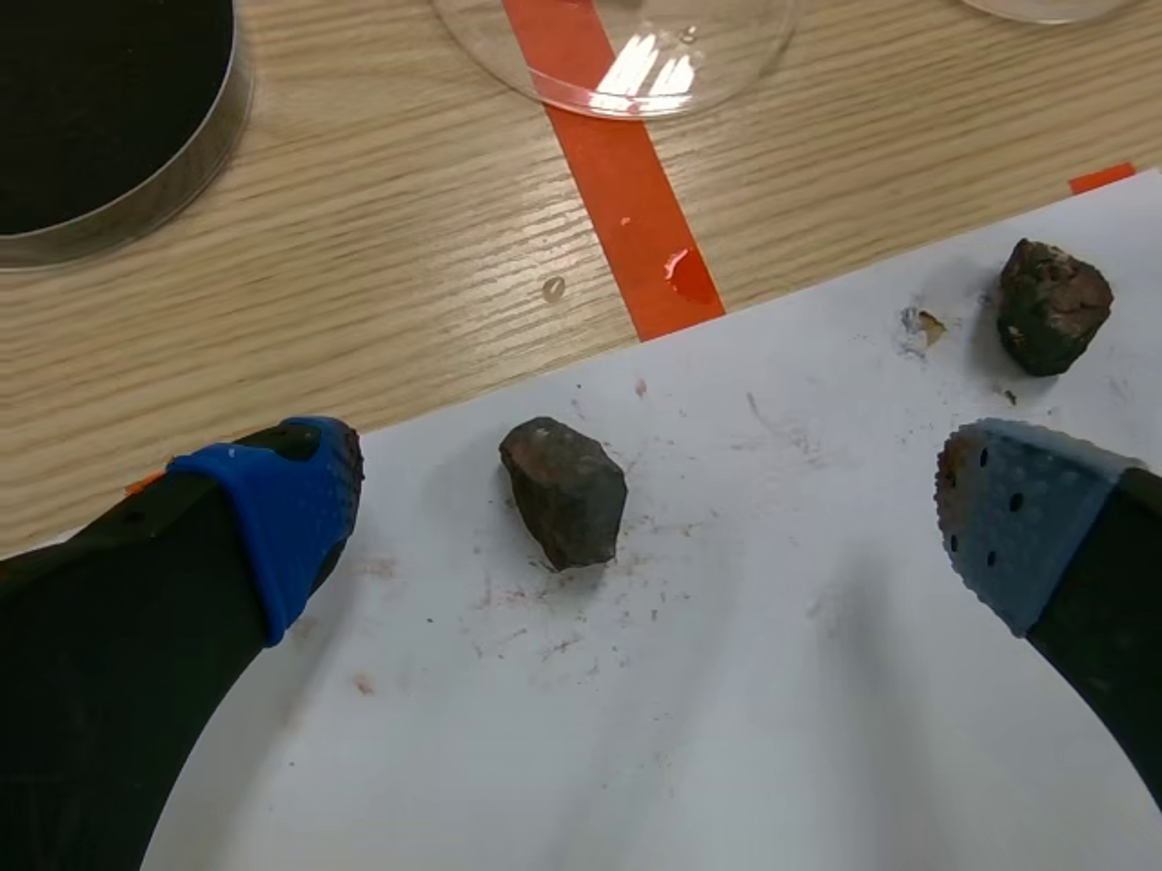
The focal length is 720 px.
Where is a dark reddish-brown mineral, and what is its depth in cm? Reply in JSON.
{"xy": [571, 490], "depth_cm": 11.8}
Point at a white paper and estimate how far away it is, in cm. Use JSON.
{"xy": [776, 690], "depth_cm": 13.8}
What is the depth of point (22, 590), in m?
0.06
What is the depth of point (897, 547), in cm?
14.7
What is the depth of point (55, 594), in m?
0.06
